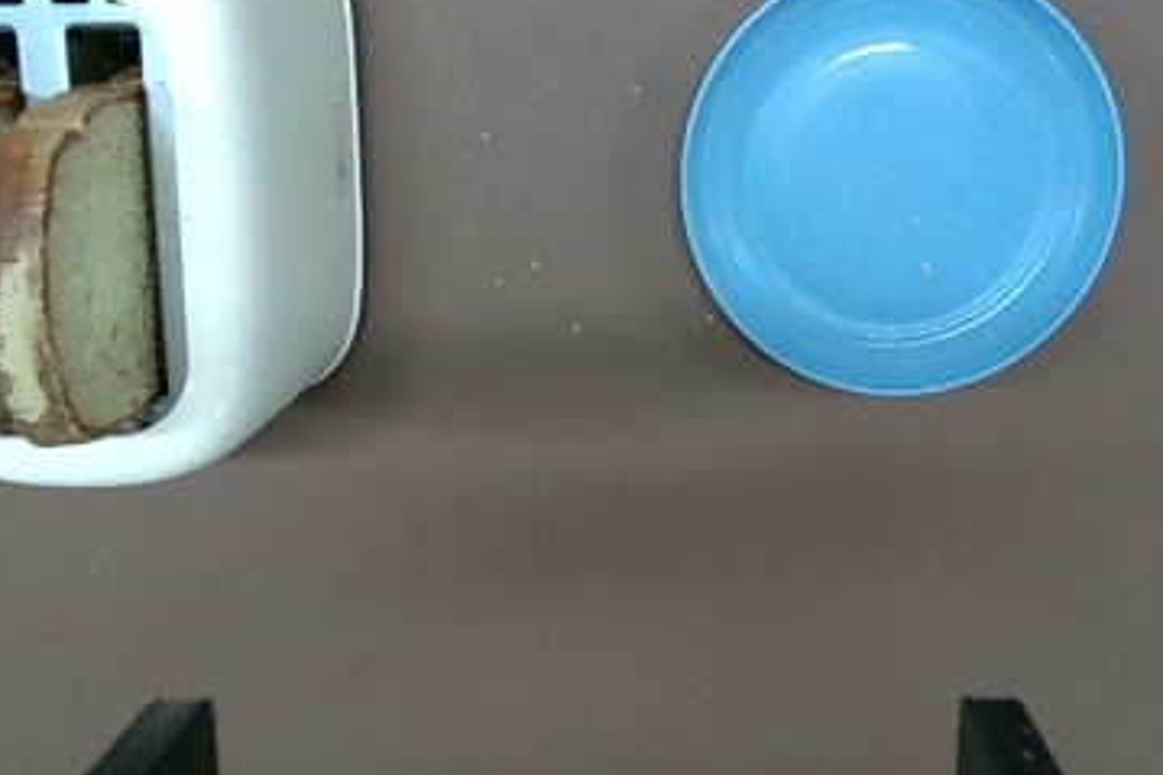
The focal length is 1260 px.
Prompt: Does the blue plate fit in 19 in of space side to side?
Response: yes

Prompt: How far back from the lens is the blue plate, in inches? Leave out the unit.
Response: 22.7

